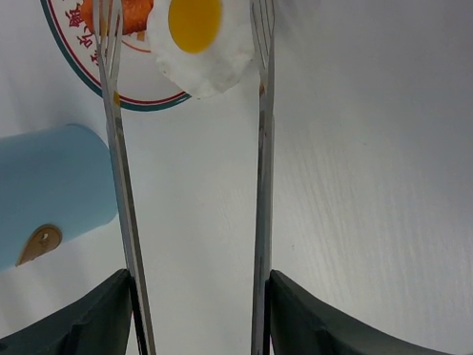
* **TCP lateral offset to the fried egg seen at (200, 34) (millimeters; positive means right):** 1
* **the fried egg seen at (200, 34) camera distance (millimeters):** 219
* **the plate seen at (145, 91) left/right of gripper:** left
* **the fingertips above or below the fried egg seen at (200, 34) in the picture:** below
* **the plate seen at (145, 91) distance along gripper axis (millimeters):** 172
